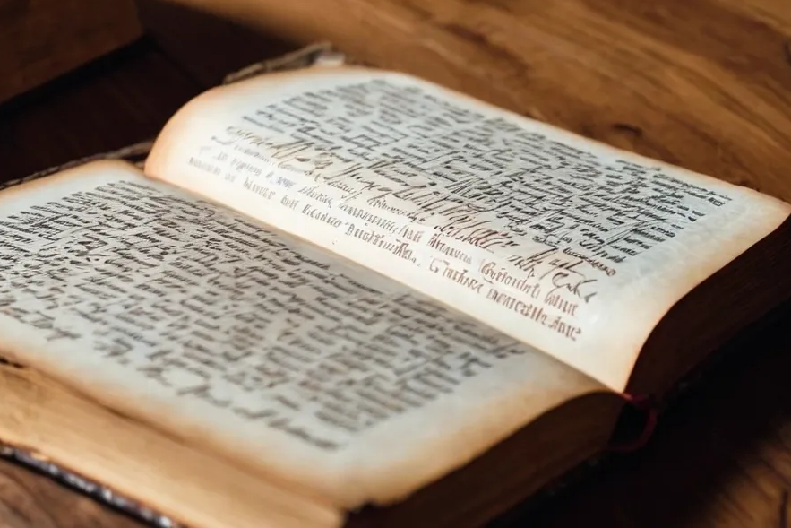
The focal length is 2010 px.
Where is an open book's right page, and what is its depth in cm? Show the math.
Position in the image: (468, 204)
Edge pixels: (169, 122), (716, 269)
Size in pixels = sqrt((716 - 169)**2 + (269 - 122)**2) = 566 px
Physical size ~ 15.6 cm
Distance from the camera = focal length * physical size / size in pixels = 2010 * 15.6 / 566 = 55.4 cm
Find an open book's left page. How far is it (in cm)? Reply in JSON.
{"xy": [209, 328], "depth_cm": 50.7}
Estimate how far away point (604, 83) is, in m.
0.69
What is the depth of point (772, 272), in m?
0.55
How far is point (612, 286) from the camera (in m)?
0.52
